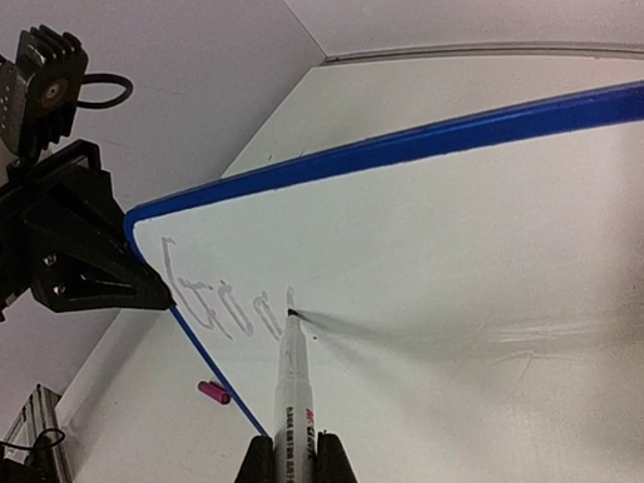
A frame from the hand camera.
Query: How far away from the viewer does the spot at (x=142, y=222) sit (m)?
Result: About 0.168 metres
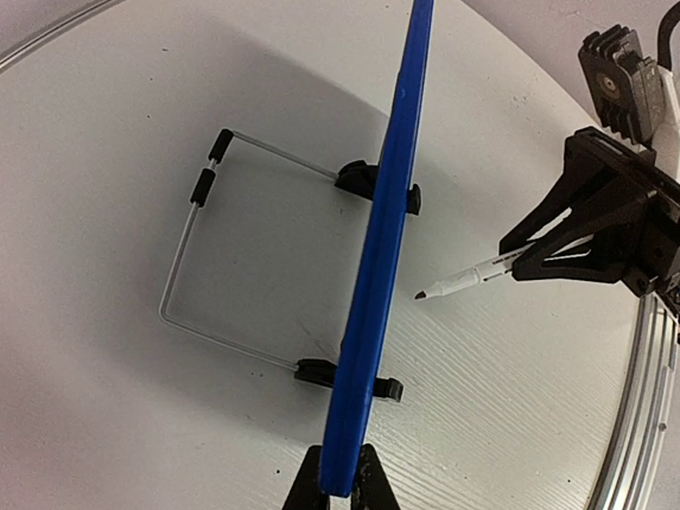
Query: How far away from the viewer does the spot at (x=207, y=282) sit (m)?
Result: About 0.266 metres
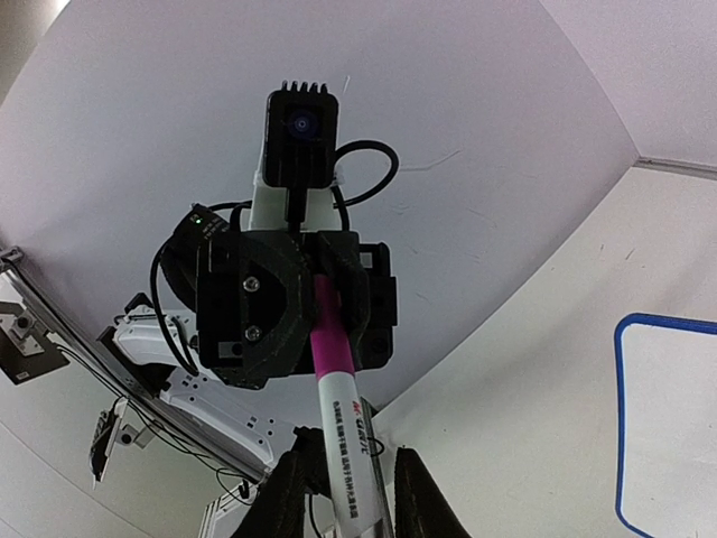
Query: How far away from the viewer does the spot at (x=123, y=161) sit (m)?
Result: About 0.557 metres
